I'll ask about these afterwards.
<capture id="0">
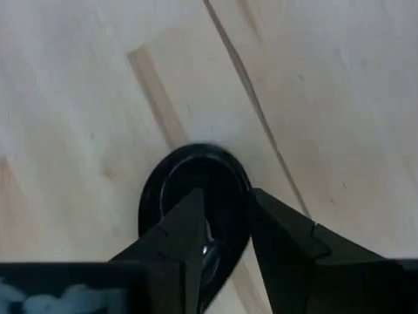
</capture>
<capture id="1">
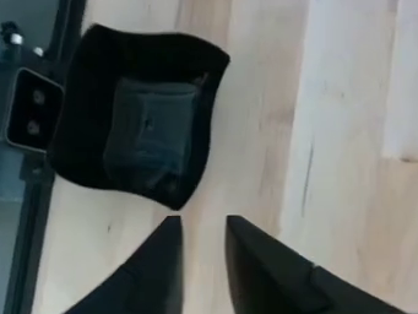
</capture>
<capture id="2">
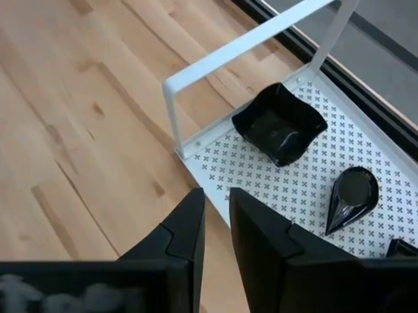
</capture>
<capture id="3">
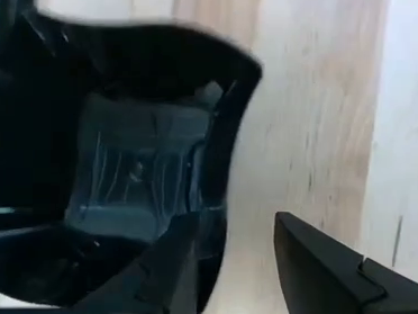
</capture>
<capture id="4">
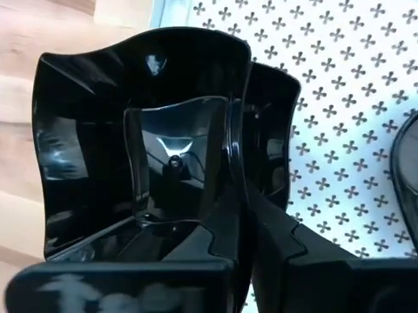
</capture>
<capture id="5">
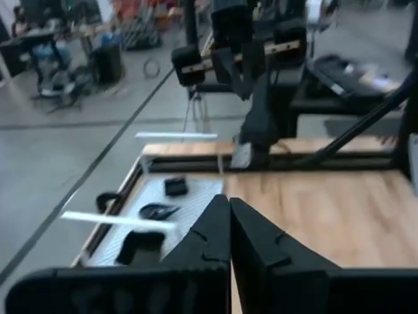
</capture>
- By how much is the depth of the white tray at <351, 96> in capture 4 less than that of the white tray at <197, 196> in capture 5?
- 0.59 m.
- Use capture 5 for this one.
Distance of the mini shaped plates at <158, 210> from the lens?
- Roughly 0.69 m.
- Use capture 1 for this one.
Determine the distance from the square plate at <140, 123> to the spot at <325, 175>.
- Roughly 0.11 m.
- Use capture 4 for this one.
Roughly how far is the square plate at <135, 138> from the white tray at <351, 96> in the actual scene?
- Roughly 0.12 m.
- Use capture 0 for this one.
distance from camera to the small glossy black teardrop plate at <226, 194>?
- Roughly 0.13 m.
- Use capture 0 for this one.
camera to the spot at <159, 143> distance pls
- Roughly 0.14 m.
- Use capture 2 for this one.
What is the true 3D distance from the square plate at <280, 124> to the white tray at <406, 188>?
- Roughly 0.17 m.
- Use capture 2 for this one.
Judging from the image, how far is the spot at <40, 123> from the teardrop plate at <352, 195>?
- Roughly 0.41 m.
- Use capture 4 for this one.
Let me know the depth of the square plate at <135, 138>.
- Roughly 0.14 m.
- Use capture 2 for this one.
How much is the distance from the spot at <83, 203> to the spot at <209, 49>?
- Roughly 0.28 m.
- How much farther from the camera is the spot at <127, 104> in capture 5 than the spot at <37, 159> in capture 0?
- 3.75 m.
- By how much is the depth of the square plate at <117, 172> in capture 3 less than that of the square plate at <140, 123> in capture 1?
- 0.10 m.
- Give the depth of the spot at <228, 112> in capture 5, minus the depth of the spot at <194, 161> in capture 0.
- 3.10 m.
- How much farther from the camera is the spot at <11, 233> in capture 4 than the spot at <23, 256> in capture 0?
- 0.07 m.
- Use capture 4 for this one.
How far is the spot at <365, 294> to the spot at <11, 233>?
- Roughly 0.26 m.
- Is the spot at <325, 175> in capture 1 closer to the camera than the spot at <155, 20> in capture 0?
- Nope.
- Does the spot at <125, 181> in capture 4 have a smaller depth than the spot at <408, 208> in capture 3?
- Nope.
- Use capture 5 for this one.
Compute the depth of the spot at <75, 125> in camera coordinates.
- Roughly 3.47 m.
